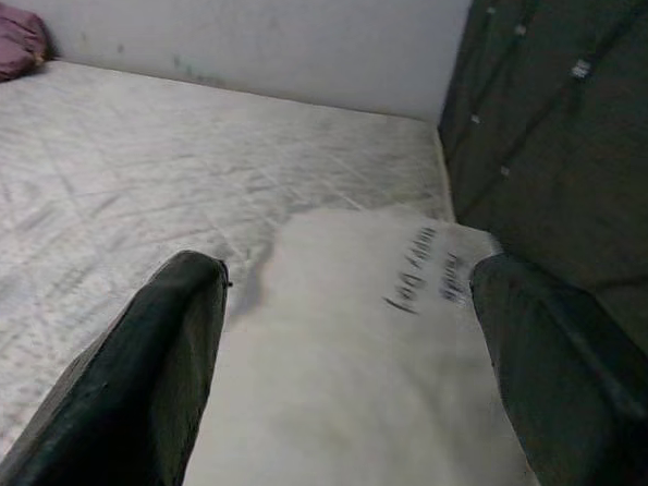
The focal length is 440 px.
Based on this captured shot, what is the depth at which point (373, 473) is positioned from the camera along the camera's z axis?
0.286 metres

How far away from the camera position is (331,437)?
0.304 metres

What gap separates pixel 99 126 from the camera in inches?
40.96

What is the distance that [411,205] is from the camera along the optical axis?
904 mm

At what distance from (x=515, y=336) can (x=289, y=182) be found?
0.859m

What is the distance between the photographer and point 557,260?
43.4cm

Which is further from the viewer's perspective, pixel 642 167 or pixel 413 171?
pixel 413 171

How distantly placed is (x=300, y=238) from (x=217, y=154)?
52.8 centimetres

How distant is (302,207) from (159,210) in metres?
0.259

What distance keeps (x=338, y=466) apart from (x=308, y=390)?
0.061 metres

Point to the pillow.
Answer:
(370, 342)

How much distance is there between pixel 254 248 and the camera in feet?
2.403

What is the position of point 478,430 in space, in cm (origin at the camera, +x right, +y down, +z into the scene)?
(11.1, 13.5, 32.2)

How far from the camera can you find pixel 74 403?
5.6 cm

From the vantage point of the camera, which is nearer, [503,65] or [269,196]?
[503,65]

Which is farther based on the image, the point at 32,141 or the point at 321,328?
the point at 32,141

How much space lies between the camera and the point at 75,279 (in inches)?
24.58

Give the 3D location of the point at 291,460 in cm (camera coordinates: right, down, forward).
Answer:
(-2.2, 14.4, 29.5)
